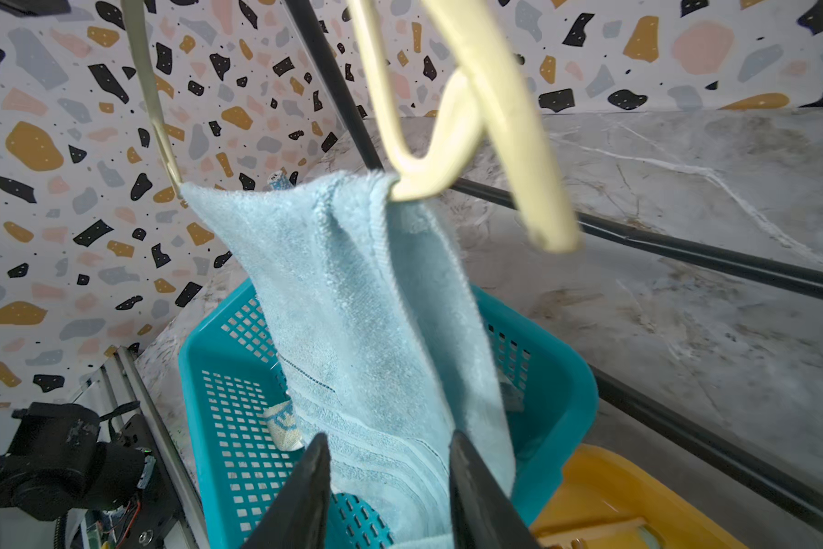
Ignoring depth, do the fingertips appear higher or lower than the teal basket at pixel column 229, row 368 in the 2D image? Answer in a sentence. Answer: In the 2D image, the fingertips appear lower than the teal basket at pixel column 229, row 368.
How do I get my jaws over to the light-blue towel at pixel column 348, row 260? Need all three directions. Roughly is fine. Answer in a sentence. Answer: Your fingertips get to the light-blue towel if you move the hand 17 mm left, 39 mm up and 45 mm forward.
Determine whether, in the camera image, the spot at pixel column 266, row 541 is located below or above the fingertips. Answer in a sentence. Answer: The spot at pixel column 266, row 541 appears below the fingertips in the camera image.
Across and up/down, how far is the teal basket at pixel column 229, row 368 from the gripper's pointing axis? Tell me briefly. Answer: Move 199 mm left and 179 mm down.
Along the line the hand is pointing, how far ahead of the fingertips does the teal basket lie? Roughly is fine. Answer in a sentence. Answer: The fingertips would draw level with the teal basket after a forward move of 224 mm.
